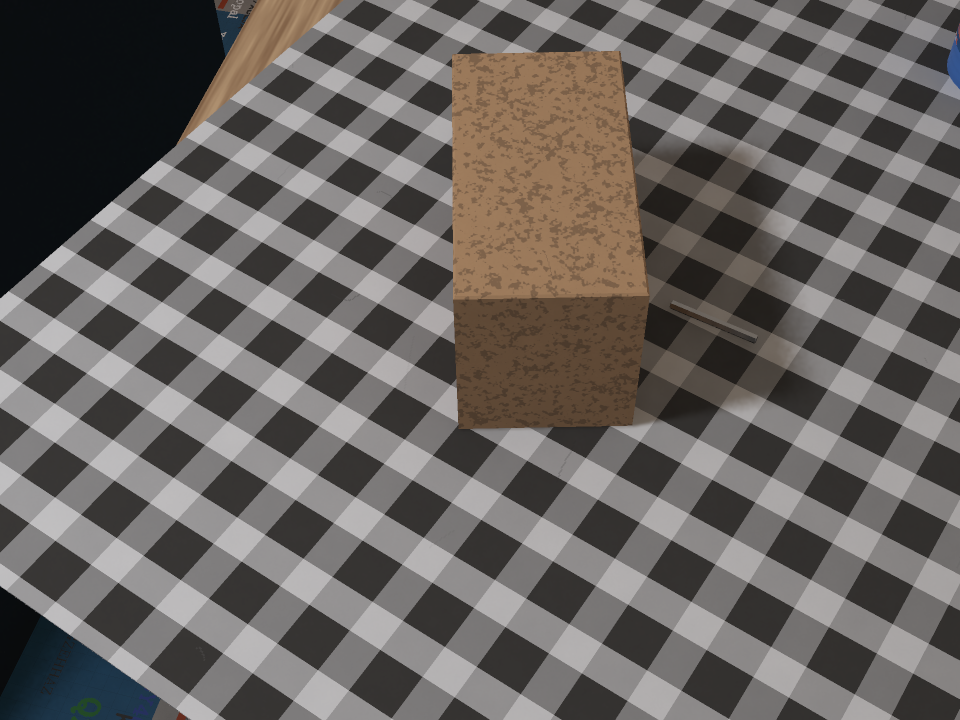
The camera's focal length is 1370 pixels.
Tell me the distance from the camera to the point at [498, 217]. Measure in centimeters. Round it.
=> roughly 46 cm
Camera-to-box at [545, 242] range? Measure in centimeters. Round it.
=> roughly 45 cm
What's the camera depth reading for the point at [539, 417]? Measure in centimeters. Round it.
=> roughly 49 cm
